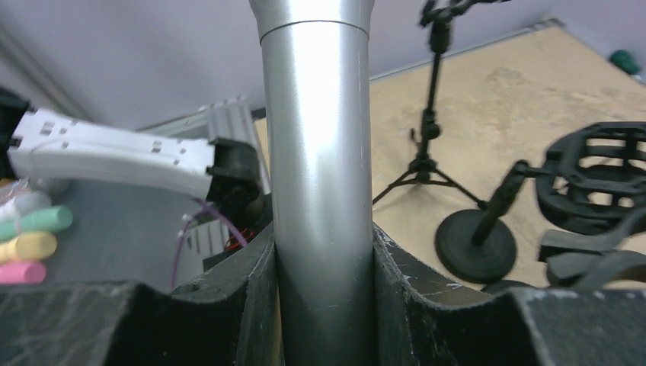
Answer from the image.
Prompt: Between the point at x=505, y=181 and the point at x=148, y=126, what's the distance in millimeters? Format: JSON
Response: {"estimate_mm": 678}

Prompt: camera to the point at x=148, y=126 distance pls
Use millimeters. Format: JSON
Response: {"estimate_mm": 694}

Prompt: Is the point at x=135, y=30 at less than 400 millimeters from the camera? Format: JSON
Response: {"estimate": false}

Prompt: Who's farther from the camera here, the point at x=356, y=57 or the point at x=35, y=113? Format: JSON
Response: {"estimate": "point at x=35, y=113"}

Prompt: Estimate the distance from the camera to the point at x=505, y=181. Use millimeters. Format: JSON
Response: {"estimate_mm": 336}

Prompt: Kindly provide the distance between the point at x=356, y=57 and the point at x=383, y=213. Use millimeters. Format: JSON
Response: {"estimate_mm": 432}

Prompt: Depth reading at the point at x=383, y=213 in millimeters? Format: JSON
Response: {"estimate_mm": 519}

